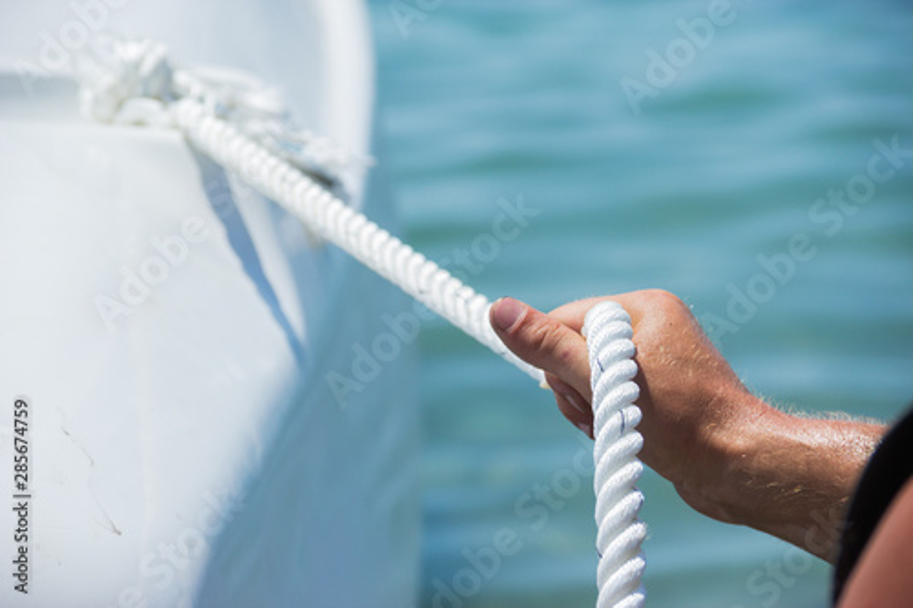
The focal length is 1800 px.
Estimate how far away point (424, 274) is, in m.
0.91
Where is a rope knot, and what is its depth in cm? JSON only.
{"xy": [125, 81], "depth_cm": 105.7}
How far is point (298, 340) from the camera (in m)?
1.01
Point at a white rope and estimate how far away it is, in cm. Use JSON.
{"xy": [395, 267], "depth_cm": 93.2}
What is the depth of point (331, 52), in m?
1.29
